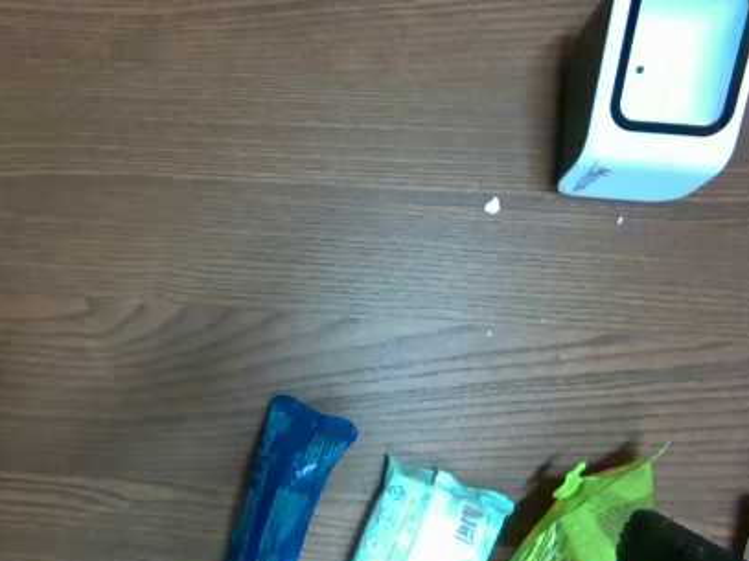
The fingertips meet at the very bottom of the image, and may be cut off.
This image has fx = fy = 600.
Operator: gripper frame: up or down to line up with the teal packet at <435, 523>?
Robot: down
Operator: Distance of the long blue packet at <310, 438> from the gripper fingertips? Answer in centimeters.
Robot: 28.4
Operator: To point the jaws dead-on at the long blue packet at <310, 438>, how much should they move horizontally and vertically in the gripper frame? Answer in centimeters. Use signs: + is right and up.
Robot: 1.0, -15.4
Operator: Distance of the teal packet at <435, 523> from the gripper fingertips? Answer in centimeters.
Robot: 30.4
